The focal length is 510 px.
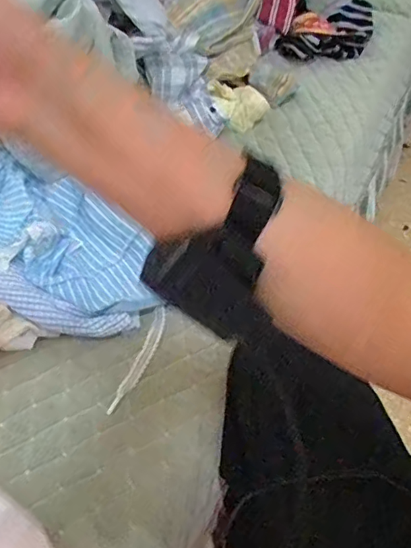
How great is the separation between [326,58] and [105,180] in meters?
0.919

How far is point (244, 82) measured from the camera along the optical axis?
3.081 ft

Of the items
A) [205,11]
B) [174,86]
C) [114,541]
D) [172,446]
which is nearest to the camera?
[114,541]

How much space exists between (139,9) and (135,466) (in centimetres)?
62.7

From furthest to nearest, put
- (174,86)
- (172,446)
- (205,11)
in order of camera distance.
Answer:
(205,11) > (174,86) > (172,446)

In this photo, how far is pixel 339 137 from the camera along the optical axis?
0.929m

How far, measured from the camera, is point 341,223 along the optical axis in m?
0.296

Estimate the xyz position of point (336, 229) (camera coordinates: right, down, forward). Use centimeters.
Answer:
(7.7, -2.6, 29.5)

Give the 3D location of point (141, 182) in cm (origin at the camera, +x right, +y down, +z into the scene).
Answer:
(-3.3, -4.8, 26.9)

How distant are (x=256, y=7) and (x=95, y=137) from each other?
0.966 m

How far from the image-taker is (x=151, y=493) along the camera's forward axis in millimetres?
525

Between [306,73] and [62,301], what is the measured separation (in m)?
0.696

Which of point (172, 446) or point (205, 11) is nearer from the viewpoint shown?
point (172, 446)

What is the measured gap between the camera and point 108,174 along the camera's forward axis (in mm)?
270

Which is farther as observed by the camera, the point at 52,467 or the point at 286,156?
the point at 286,156

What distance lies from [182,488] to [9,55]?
0.454 meters

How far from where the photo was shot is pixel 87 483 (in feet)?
1.719

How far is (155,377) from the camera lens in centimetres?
59.6

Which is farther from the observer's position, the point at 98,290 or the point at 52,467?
the point at 98,290

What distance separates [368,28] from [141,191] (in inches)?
40.68

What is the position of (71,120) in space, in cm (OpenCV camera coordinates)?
(-6.5, -7.4, 25.4)

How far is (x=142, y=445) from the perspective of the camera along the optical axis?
21.66 inches

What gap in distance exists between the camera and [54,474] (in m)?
0.535
